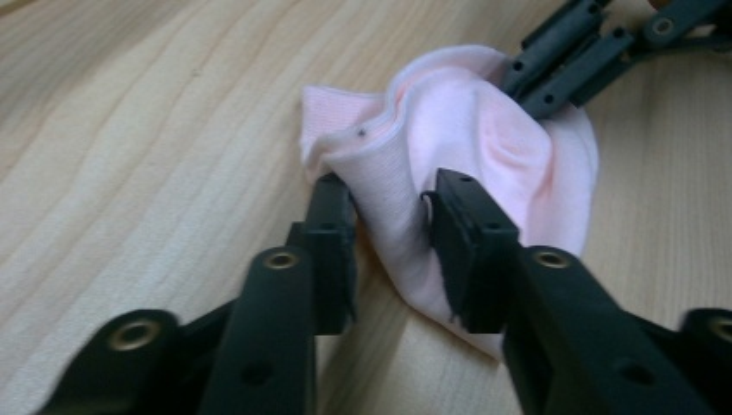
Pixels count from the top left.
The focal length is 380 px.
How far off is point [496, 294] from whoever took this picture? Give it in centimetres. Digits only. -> 7.4
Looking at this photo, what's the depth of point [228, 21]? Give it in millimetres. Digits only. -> 151
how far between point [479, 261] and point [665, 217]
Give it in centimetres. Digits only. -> 12.1
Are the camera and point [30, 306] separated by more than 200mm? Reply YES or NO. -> NO.
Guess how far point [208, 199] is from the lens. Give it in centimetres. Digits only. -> 11.4
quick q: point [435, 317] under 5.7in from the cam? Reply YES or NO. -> YES.
